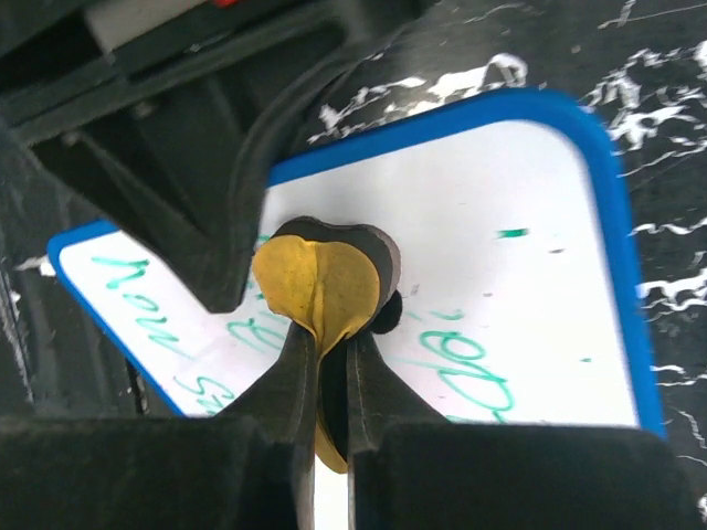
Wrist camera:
how far between the point at (x=666, y=23) and the point at (x=426, y=46)
Report lengths in mm. Roughly is fine. Digits only.

127

Give the depth of the point at (x=90, y=394) relative to the camera. Report lengths in mm. Roughly is fine. Digits only.

297

closer one? the point at (x=378, y=264) / the point at (x=231, y=366)

point at (x=378, y=264)

Is the point at (x=426, y=46) nearer than 400 mm to the camera or not?

Yep

Using depth, how far is the point at (x=231, y=366) from the point at (x=629, y=126) (mm)? Roughly is fine. Digits only.

246

In this photo, does the point at (x=629, y=126) lie less than 400 mm from the point the shot was taken from?

Yep

